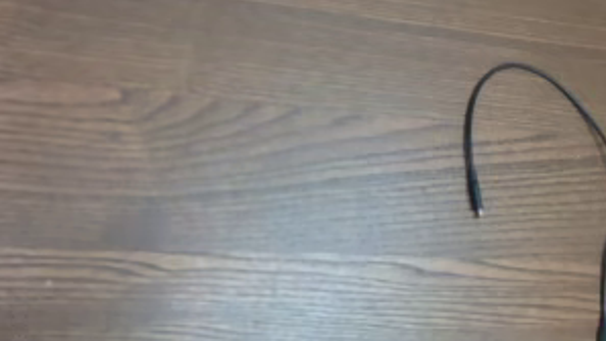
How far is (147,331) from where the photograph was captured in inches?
19.41

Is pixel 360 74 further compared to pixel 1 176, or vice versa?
pixel 360 74

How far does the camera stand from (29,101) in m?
0.524

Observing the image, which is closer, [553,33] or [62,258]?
[62,258]

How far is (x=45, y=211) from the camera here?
0.504 m

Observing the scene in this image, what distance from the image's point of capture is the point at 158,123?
535 millimetres

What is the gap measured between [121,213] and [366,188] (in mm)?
185

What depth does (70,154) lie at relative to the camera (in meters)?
0.518

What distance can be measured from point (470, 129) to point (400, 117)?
66 millimetres

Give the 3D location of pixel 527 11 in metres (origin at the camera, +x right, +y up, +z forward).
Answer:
(0.220, 0.158, 0.629)

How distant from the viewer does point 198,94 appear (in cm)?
54.8

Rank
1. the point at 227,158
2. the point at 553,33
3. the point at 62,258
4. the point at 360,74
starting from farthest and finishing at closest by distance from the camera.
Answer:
the point at 553,33, the point at 360,74, the point at 227,158, the point at 62,258

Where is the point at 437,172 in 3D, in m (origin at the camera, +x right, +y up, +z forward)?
(0.117, -0.002, 0.566)

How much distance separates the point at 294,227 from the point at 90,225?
14.4 centimetres

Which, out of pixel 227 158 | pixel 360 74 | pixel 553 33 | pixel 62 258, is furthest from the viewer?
pixel 553 33

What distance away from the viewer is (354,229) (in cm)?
53.8

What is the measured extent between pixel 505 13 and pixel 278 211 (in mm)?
296

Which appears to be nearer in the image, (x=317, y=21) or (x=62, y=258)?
(x=62, y=258)

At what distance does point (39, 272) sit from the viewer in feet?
1.616

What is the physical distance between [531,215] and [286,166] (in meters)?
0.221

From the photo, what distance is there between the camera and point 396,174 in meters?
0.558

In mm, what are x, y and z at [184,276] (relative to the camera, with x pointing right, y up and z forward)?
(-83, -78, 507)

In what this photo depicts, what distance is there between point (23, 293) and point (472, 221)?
34.0cm
